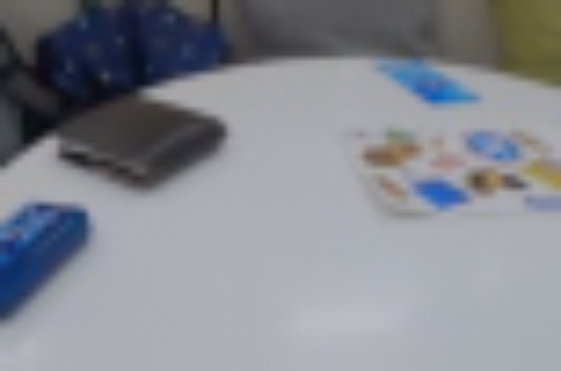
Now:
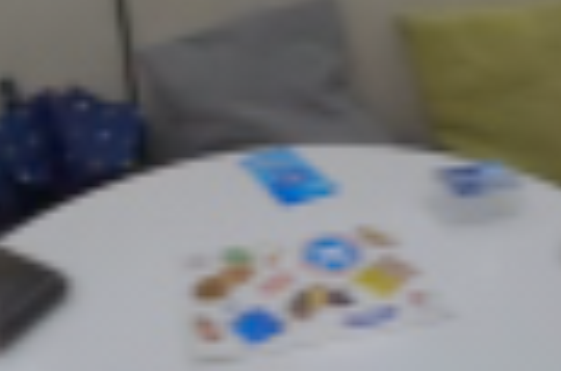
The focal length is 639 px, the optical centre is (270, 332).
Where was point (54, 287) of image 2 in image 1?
[209, 132]
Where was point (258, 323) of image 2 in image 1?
[440, 191]
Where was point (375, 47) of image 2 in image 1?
[461, 7]
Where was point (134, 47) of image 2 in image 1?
out of view
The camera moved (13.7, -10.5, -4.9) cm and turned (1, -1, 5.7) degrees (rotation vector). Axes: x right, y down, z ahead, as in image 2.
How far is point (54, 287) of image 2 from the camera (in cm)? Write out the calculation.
In image 1: (209, 132)
Lens distortion: too large to triangulate
Depth by eye ≈ 54.1 cm
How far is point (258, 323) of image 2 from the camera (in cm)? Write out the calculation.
In image 1: (440, 191)
Lens distortion: too large to triangulate
Depth by eye ≈ 52.1 cm
